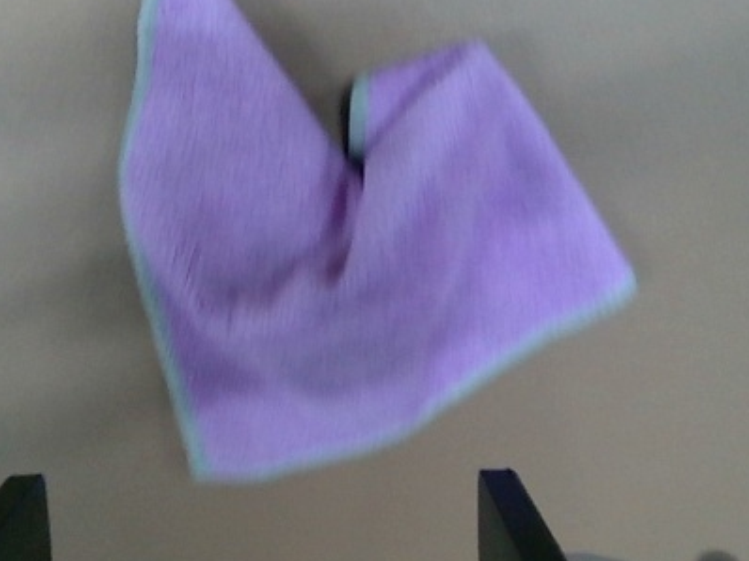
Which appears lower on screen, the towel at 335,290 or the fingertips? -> the fingertips
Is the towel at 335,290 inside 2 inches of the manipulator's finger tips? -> no
